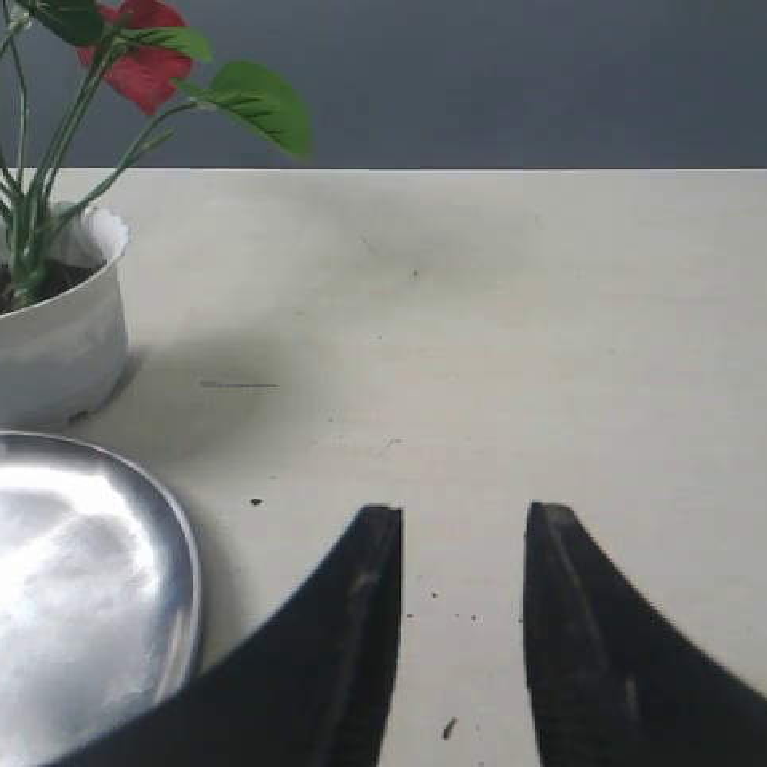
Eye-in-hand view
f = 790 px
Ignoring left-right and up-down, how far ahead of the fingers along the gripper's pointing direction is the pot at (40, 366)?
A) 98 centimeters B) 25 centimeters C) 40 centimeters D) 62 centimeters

B

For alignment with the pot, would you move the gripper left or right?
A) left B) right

A

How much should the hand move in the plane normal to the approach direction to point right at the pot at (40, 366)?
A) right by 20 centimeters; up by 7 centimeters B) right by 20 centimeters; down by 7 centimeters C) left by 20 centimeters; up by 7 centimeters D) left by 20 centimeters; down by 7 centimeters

D

